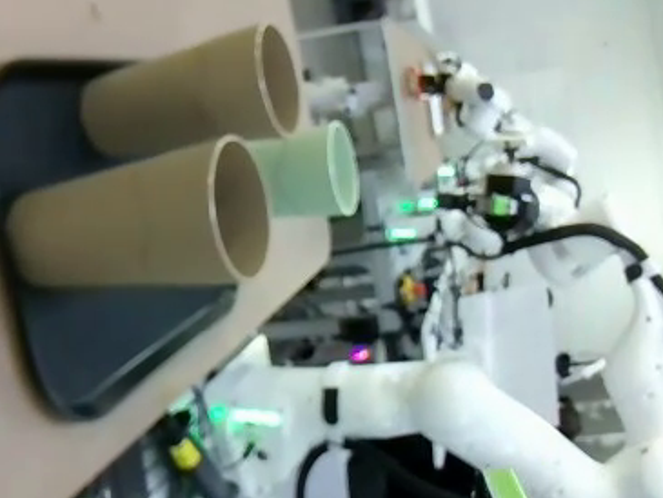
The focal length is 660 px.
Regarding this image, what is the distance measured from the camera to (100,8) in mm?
522

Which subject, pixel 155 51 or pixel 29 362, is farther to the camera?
pixel 155 51

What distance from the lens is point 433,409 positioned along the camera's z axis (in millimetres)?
891

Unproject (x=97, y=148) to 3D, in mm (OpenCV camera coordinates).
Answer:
(-185, -81, 501)

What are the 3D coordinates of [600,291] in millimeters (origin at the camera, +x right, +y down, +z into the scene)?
(1975, 304, 4583)

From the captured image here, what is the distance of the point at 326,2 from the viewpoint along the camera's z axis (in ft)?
13.907

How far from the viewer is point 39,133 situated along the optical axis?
43.7 centimetres

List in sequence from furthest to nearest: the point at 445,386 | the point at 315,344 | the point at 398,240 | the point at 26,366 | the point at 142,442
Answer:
the point at 315,344
the point at 398,240
the point at 445,386
the point at 142,442
the point at 26,366

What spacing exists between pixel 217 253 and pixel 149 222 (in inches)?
1.65

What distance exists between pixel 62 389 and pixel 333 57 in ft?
11.643

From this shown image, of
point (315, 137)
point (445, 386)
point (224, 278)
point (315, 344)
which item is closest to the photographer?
point (224, 278)

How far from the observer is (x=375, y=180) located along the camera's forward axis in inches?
93.96

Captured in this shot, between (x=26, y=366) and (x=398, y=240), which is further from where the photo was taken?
(x=398, y=240)

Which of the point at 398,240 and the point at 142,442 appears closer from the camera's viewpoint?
the point at 142,442

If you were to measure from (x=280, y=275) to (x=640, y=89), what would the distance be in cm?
469.5

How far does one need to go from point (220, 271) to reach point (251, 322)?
1.341 feet

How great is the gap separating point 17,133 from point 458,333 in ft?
7.492

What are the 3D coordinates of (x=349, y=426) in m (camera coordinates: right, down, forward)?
(0.030, 0.257, 0.944)

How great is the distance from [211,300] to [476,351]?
1.917m

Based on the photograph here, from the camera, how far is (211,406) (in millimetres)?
955

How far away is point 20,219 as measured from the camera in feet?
1.281

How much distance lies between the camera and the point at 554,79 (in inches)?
187.24

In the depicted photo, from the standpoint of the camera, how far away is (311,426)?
37.48 inches
